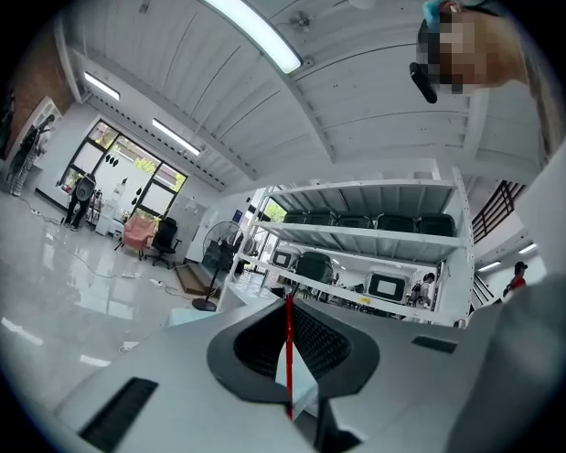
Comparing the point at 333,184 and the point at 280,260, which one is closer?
the point at 333,184

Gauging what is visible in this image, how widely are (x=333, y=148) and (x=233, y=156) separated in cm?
213.7

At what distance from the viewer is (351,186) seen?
3.491 feet

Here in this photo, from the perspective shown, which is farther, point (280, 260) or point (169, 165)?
point (169, 165)

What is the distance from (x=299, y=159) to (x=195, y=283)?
125.80 inches

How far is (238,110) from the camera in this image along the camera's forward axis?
1.76m

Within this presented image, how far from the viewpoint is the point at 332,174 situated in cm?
194.0

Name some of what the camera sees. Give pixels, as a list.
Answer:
- thin red rod [288, 354]

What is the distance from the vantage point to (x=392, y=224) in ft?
2.72

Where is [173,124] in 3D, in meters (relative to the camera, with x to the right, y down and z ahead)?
(-2.533, -2.354, 2.263)

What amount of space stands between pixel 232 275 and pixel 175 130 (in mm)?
3659

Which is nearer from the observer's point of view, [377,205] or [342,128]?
[377,205]

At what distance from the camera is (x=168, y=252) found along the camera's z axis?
2733 mm

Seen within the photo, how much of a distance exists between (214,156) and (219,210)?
1927mm

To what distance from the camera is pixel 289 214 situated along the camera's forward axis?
1537 mm

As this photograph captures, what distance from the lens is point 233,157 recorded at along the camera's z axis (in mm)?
2835

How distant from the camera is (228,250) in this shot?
2.14 m

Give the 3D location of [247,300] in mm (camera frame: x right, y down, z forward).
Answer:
(-344, 711, 1204)
